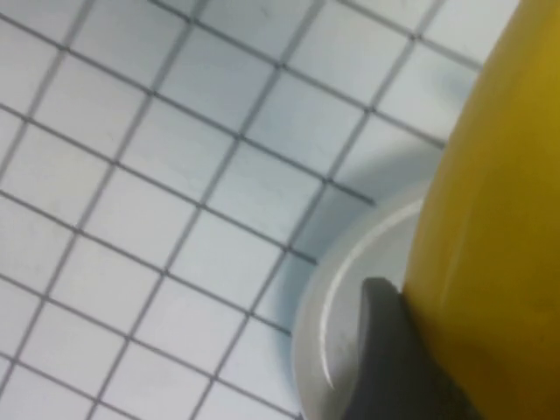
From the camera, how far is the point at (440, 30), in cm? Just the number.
24.6
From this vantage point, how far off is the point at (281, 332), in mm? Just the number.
266
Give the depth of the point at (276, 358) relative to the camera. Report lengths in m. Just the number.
0.267
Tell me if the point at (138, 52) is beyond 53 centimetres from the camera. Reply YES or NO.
NO
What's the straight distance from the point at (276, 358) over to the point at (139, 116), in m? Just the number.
0.138
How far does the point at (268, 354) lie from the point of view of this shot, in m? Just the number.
0.267
